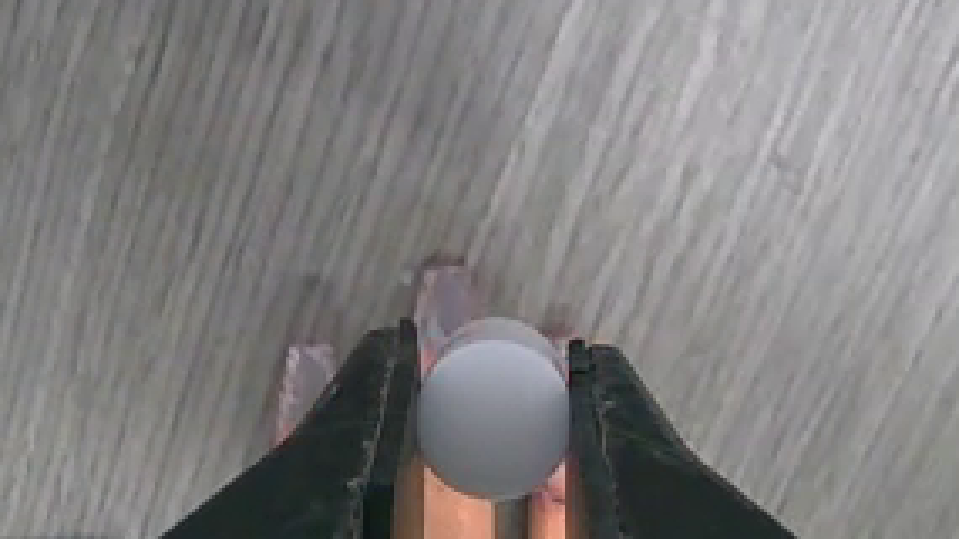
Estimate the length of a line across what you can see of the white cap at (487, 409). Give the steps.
Actual span ≈ 1.4 cm
Endpoints: (418, 409), (566, 409)
Apparent span = 566 - 418 = 148 px
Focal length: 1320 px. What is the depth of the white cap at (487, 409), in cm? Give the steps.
Depth = focal length * actual span / apparent span = 1320 * 1.4 / 148 = 12.5 cm
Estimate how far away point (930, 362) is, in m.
0.195
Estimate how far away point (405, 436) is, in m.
0.125
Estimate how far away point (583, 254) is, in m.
0.184
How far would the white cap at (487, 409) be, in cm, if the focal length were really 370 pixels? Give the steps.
Depth = focal length * actual span / apparent span = 370 * 1.4 / 148 = 3.5 cm
